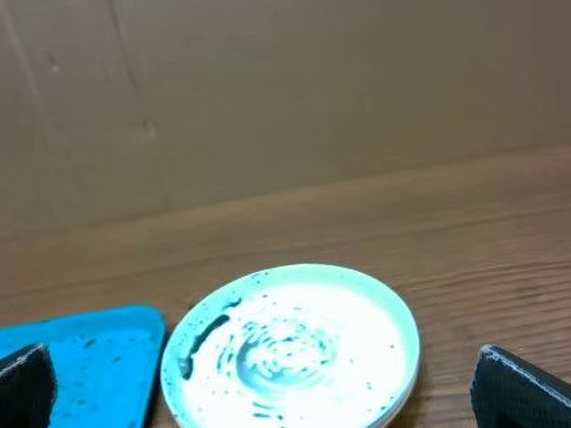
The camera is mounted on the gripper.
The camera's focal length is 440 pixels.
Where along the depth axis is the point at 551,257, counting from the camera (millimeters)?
About 394 millimetres

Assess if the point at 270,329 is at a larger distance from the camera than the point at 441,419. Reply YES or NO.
YES

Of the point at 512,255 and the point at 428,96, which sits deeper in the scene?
The point at 428,96

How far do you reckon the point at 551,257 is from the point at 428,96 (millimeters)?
About 259 millimetres

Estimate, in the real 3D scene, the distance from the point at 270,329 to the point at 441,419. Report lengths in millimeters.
About 138 millimetres

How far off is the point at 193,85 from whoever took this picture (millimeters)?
About 555 millimetres

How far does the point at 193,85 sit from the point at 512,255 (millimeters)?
About 411 millimetres

